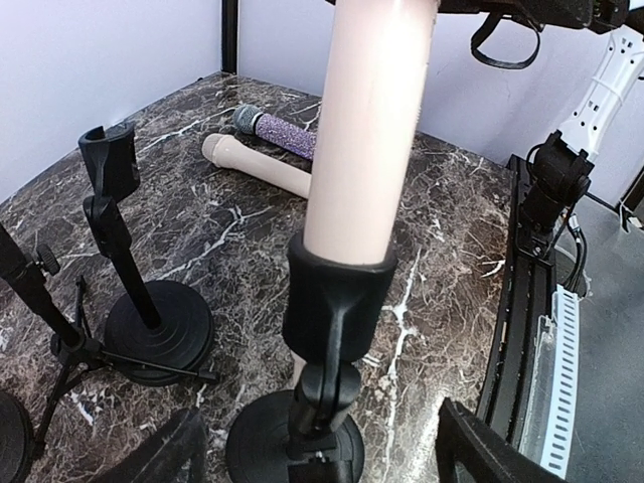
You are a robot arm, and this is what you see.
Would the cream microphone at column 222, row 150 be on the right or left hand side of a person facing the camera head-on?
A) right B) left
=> A
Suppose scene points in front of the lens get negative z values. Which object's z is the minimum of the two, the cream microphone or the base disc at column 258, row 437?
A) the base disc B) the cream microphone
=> B
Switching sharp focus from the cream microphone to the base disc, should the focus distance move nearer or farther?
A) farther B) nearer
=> B
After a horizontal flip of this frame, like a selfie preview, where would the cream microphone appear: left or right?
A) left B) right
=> B
